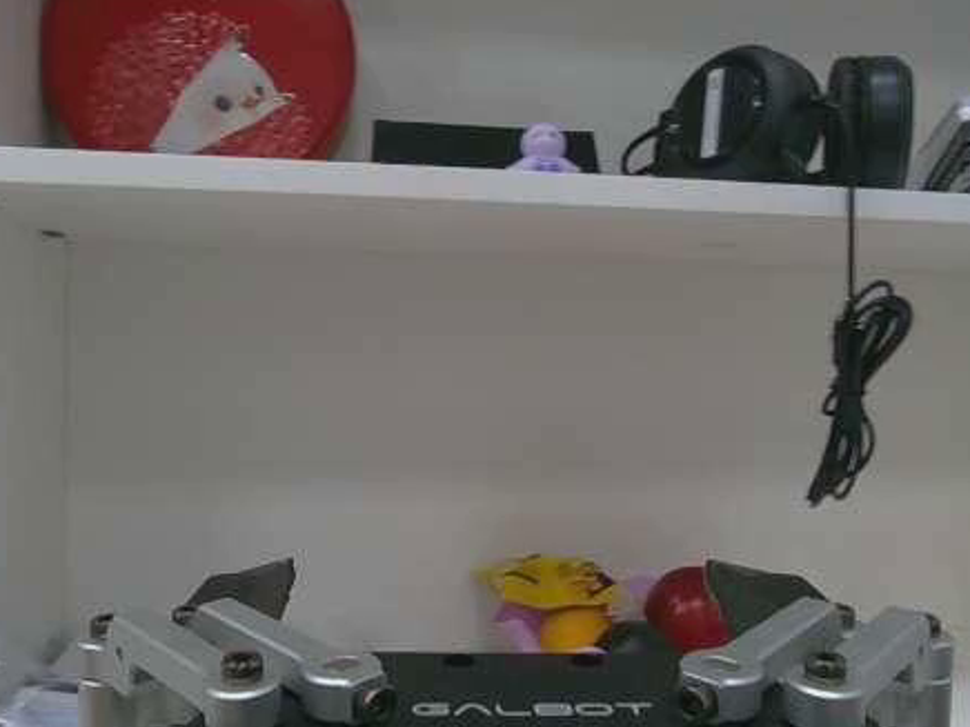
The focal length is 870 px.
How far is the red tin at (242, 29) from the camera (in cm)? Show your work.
Physical span ~ 21.4 cm
Opposite edges: (43, 20), (352, 35)
Apparent span = sqrt((352 - 43)**2 + (35 - 20)**2) = 309 px
Depth = focal length * physical span / apparent span = 870 * 21.4 / 309 = 60.3 cm
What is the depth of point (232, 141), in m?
0.616
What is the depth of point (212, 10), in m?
0.615
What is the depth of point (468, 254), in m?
0.718
